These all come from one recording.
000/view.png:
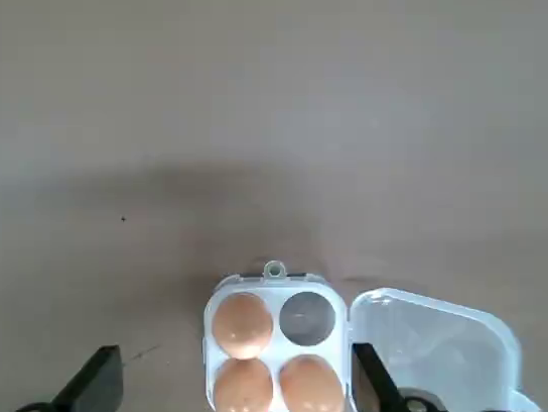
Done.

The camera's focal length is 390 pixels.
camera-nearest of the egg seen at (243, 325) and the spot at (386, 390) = the spot at (386, 390)
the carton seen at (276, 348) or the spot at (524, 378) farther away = the spot at (524, 378)
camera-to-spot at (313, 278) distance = 11.7 in
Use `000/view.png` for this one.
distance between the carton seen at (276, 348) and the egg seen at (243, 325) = 1.7 in
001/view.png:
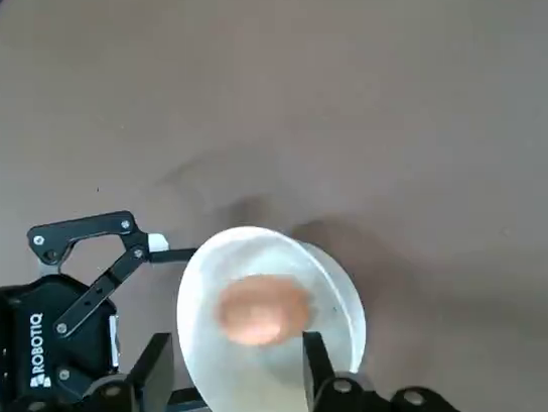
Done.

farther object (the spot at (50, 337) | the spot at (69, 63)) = the spot at (69, 63)
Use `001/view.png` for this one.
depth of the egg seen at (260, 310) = 8.5 in
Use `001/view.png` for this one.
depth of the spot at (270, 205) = 10.1 in
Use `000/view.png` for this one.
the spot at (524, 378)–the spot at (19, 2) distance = 19.4 in
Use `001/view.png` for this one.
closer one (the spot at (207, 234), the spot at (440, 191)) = the spot at (440, 191)
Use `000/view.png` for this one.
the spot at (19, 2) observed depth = 10.8 in
